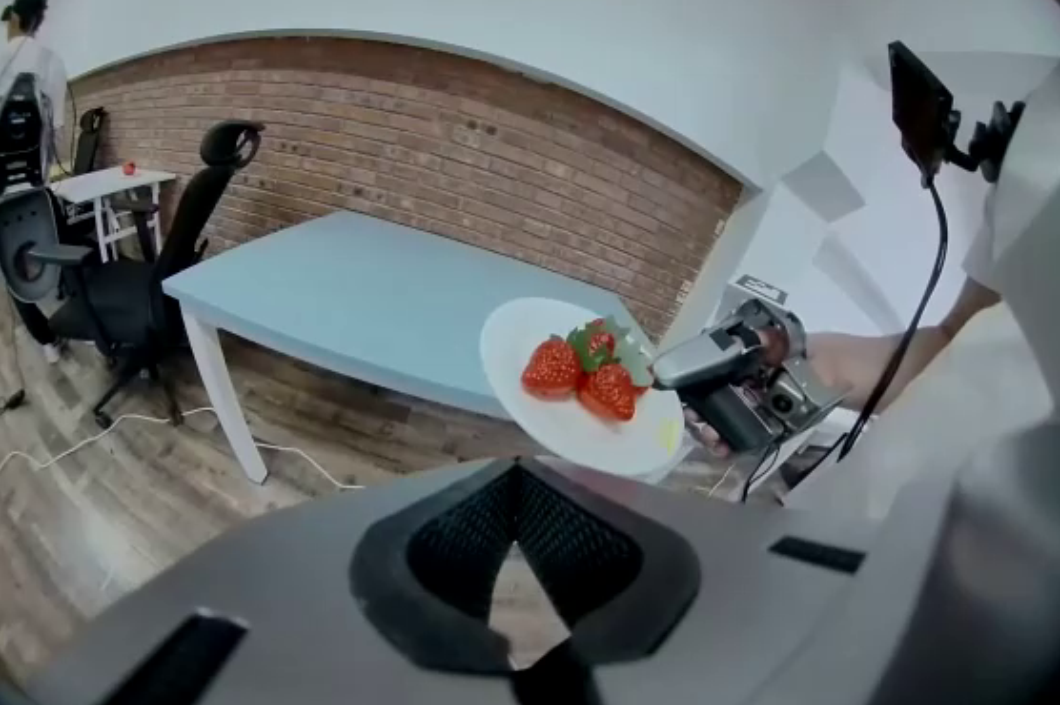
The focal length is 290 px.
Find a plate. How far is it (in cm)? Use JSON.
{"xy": [631, 448], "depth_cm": 15.1}
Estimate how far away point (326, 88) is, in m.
0.82
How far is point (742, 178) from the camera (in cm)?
92.5
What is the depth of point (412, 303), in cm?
61.7
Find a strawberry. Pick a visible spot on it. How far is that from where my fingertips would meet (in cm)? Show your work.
Where the fingertips would meet: at (534, 454), depth ≈ 11.0 cm
Strawberry: at (550, 374), depth ≈ 15.9 cm
Ahead = object depth - fingertip depth = 15.9 - 11.0 = 4.9 cm
Right of the fingertips ≈ 1.2 cm
Down from the fingertips ≈ -2.4 cm
Distance = √(ahead² + right² + down²) = √(4.9² + 1.2² + (-2.4)²) = 5.6 cm
